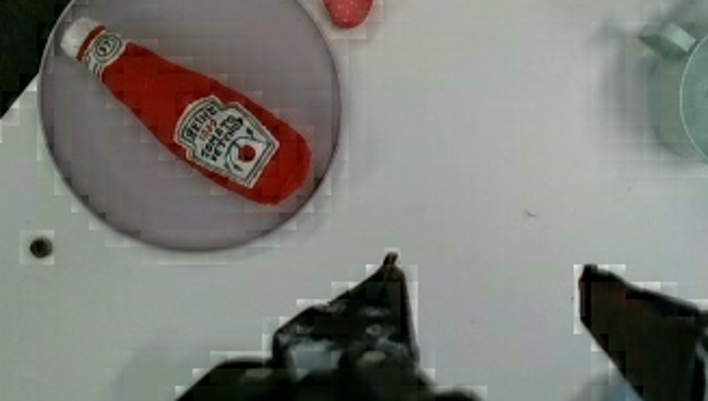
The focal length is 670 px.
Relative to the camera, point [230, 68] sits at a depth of 53.7 cm.
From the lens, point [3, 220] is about 56.2 cm away.
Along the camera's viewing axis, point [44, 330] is 56.3 cm out.
